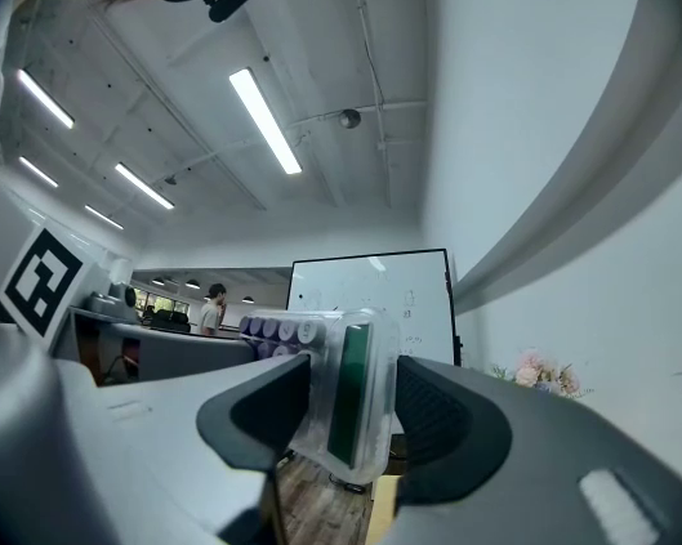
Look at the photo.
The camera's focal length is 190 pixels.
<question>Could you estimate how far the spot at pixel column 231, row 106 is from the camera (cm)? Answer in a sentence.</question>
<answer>From the lens, the spot at pixel column 231, row 106 is about 159.4 centimetres away.</answer>
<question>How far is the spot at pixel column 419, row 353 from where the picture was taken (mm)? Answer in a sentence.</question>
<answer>The spot at pixel column 419, row 353 has a depth from the camera of 1037 millimetres.</answer>
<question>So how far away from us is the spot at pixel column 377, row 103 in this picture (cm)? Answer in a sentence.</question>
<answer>From the lens, the spot at pixel column 377, row 103 is about 129.0 centimetres away.</answer>
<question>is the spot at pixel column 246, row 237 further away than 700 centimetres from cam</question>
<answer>No</answer>
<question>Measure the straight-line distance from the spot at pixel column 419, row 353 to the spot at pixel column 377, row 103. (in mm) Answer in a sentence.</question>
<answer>Measured in 3D, the distance from the spot at pixel column 419, row 353 to the spot at pixel column 377, row 103 is 1923 millimetres.</answer>
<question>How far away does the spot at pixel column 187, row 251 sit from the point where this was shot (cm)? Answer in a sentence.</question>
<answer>The spot at pixel column 187, row 251 is at a depth of 381.3 centimetres.</answer>
